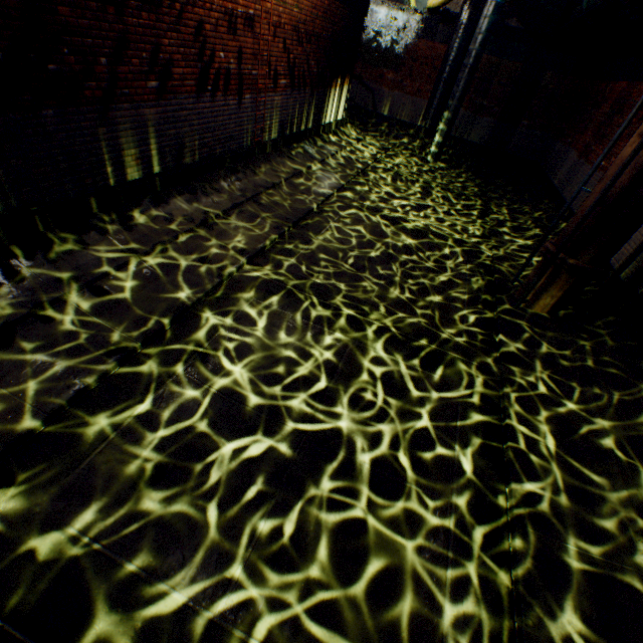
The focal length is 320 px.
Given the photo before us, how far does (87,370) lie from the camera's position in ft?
12.7

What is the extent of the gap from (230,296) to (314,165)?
7426mm

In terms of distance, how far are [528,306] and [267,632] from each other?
7.14m

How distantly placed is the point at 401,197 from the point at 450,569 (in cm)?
1129

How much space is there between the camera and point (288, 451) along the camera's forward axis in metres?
3.92

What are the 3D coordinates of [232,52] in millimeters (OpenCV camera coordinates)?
(-1958, -5917, 7078)

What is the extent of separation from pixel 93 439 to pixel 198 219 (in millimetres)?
4532

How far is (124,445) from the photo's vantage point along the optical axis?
3.52 meters

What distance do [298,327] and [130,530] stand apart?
340 centimetres

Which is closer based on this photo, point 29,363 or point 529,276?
point 29,363

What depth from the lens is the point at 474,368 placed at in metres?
5.44

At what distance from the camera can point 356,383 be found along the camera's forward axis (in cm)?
491

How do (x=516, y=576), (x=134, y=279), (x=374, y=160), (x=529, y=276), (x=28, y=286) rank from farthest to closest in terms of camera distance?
(x=374, y=160)
(x=529, y=276)
(x=134, y=279)
(x=28, y=286)
(x=516, y=576)

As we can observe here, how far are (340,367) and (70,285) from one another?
4004 millimetres

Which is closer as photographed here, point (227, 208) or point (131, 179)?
point (131, 179)

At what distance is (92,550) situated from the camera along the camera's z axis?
279 cm

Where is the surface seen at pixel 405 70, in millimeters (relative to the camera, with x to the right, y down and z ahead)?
(4509, -13474, 17281)

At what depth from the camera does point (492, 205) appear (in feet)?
40.8

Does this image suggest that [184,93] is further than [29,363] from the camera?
Yes

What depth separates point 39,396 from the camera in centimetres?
351

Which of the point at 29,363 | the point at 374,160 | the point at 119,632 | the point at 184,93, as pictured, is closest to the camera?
the point at 119,632

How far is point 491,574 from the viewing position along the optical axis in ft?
10.5

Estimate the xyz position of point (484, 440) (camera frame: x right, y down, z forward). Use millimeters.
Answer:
(2230, 1626, 4391)
